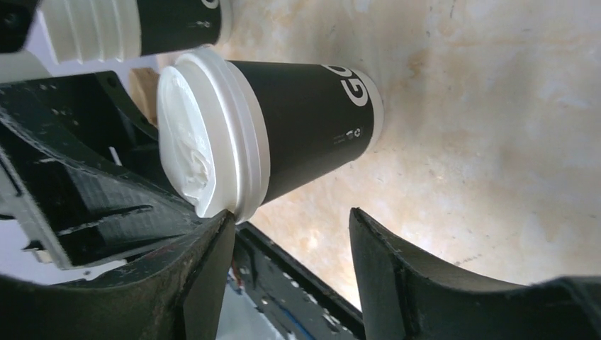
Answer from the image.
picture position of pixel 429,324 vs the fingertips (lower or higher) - lower
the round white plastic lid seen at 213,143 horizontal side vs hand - left
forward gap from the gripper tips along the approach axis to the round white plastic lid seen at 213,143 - 0.7 centimeters
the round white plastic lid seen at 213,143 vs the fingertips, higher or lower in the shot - higher
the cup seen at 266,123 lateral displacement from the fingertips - left: 1.1 centimeters
